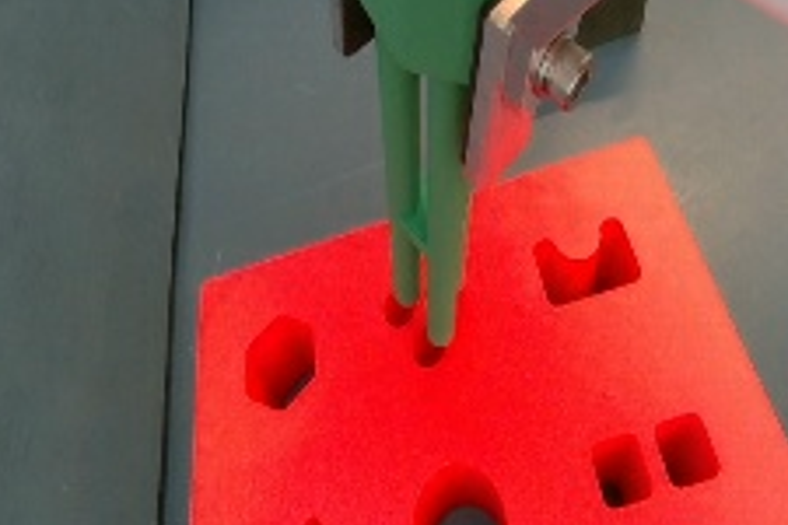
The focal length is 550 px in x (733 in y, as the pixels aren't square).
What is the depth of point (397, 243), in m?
0.20
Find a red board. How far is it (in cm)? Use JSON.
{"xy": [597, 393], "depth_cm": 21.8}
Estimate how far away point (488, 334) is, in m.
0.24
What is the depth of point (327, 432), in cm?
23.2
